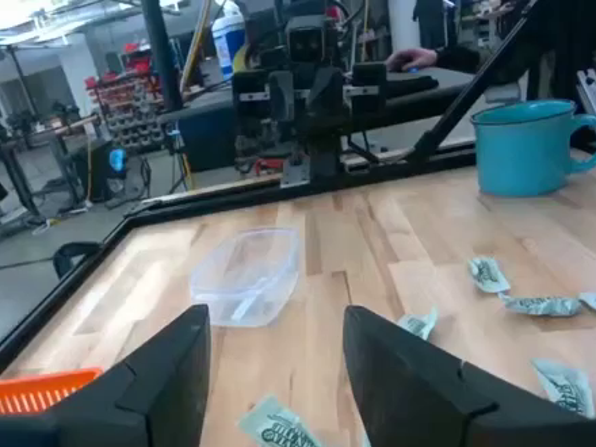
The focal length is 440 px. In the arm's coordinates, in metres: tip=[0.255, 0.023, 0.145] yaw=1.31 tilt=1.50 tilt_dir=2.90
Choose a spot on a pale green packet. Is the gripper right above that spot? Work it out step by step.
Pale green packet: pixel (271, 421)
Spot straight below the gripper: below the image
Offset right in the image ≈ -0.022 m
Offset up in the image ≈ 0.101 m
Image right, in the arm's axes = (cos(yaw), sin(yaw)) = (cos(1.31), sin(1.31)) = (0.258, 0.966)
Image up, in the arm's axes = (-sin(yaw), cos(yaw)) = (-0.966, 0.258)
Move = offset right × image right + offset up × image up = -0.022 × (0.258, 0.966) + 0.101 × (-0.966, 0.258) = (-0.103, 0.005) m
Target = tip + move = (0.255, 0.023) + (-0.103, 0.005) = (0.152, 0.028) m
Length of the move = √((-0.103)² + 0.005²) = 0.103 m
Lined up (within 0.02 m)? 0.103 ≥ 0.02, so no
